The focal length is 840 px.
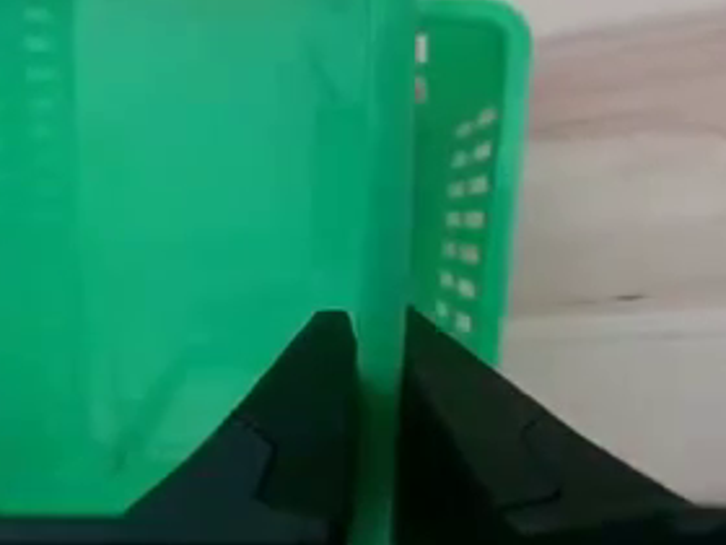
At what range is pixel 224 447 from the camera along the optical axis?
0.069 m

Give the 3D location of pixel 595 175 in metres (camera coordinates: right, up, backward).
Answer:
(0.057, 0.025, -0.215)

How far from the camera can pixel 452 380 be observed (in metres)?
0.084

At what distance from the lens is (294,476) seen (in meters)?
0.064

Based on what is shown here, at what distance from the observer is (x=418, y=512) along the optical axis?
0.271ft

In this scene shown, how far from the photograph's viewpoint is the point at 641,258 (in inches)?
8.43

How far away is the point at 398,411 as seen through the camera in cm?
8.6

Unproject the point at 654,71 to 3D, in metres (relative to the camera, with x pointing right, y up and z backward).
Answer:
(0.072, 0.050, -0.213)

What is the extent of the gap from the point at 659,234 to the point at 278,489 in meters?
0.172

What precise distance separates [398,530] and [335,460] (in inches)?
1.02

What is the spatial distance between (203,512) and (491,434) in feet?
0.086

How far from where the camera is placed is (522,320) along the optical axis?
8.58 inches

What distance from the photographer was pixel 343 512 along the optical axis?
64 millimetres

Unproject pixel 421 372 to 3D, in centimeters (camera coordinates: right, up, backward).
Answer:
(0.5, -1.0, -8.6)

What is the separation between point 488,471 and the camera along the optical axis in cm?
6.8

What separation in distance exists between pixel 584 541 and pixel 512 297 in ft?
0.551
